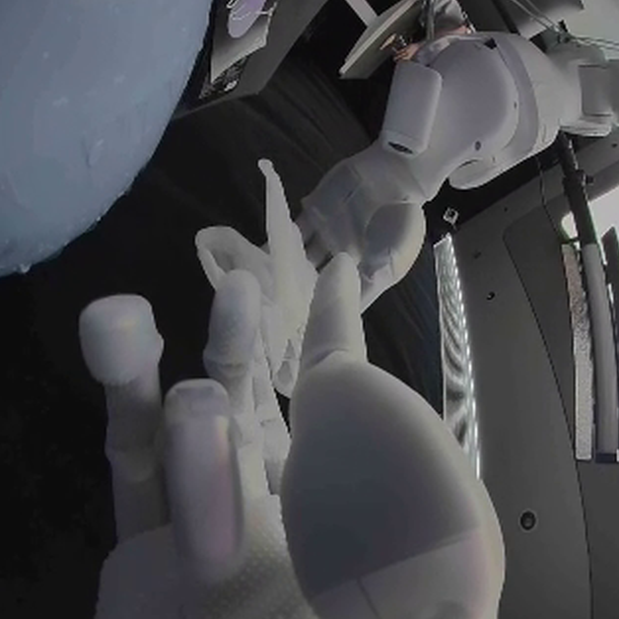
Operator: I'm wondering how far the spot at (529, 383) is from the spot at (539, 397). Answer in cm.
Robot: About 10.6 cm.
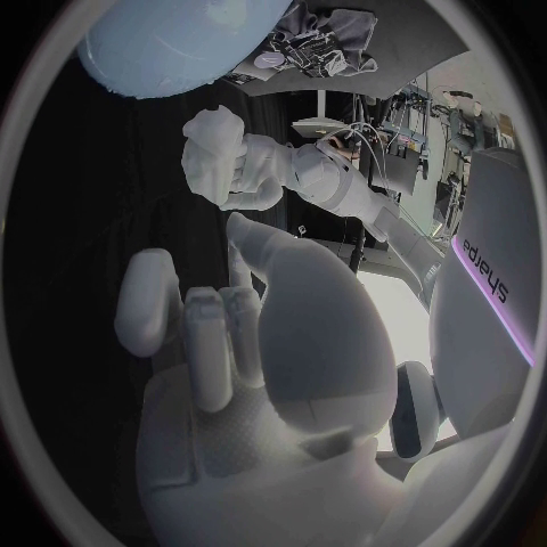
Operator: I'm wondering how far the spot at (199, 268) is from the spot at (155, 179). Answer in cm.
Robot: About 49.4 cm.
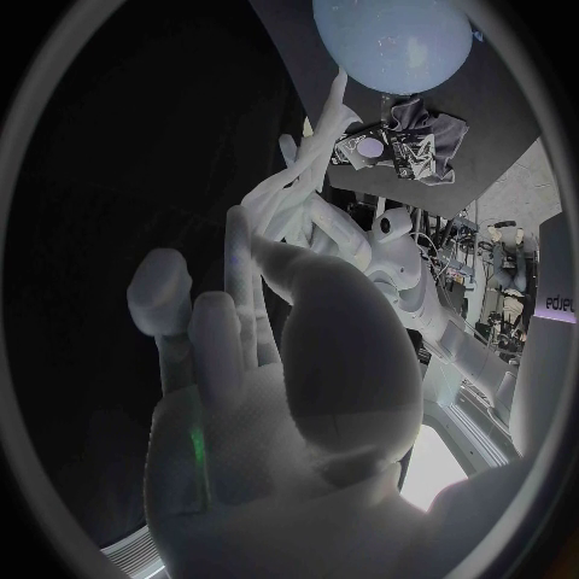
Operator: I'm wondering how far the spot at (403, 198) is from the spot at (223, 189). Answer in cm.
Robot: About 75.5 cm.
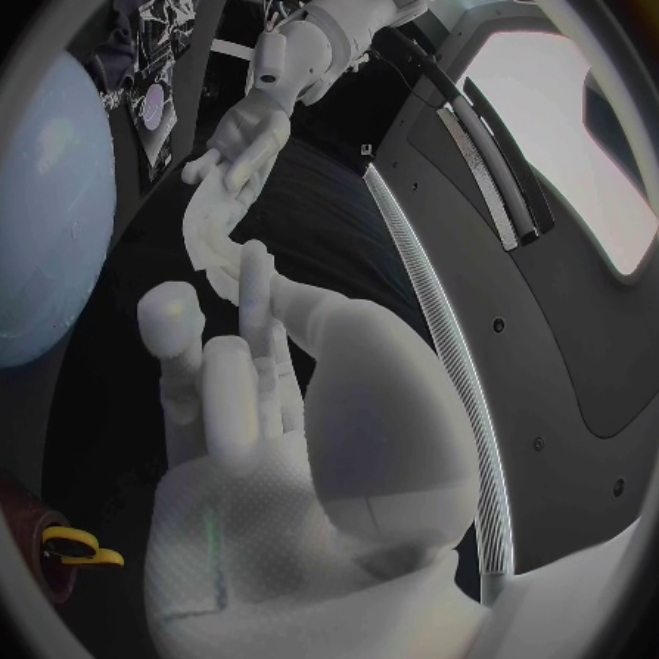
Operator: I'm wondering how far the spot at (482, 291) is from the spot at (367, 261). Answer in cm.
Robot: About 84.5 cm.
